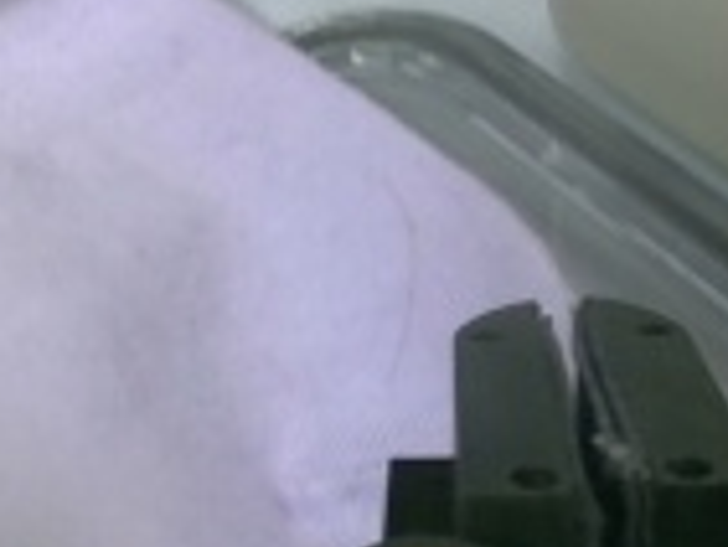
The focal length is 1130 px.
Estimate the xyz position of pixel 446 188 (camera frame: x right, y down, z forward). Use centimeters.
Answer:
(0.9, -0.9, 12.3)

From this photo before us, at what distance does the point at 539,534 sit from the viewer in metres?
0.070

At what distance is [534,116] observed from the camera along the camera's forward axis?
0.170 meters

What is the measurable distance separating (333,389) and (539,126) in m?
0.077

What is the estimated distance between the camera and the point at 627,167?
160mm

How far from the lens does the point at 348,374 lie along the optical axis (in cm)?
10.7

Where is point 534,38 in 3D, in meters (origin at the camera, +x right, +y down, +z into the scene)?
(0.028, -0.038, 0.183)

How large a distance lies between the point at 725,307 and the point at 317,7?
9.1cm

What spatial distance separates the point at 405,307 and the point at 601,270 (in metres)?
0.051

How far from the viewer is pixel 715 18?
135 millimetres

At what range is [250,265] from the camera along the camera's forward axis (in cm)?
11.8

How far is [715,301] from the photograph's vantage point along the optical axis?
146 millimetres

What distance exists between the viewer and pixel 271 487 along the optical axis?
3.96 inches

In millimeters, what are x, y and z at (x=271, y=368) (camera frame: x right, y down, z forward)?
(-9, 9, 108)

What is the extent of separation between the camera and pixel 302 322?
11.2 centimetres
